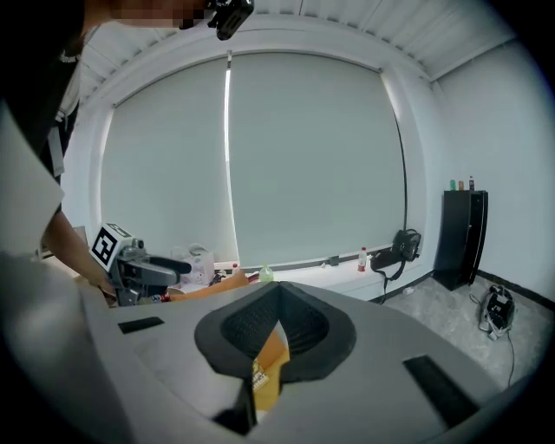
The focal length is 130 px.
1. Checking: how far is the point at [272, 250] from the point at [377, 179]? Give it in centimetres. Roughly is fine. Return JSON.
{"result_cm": 120}
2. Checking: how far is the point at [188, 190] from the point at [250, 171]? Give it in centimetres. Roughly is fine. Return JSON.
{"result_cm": 54}
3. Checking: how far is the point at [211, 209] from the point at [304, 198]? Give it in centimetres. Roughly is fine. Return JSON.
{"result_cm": 78}
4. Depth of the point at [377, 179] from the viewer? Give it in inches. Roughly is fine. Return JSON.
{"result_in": 42}
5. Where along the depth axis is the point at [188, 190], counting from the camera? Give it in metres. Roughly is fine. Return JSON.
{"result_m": 0.95}
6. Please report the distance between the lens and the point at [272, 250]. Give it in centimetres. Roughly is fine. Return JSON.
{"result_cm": 109}
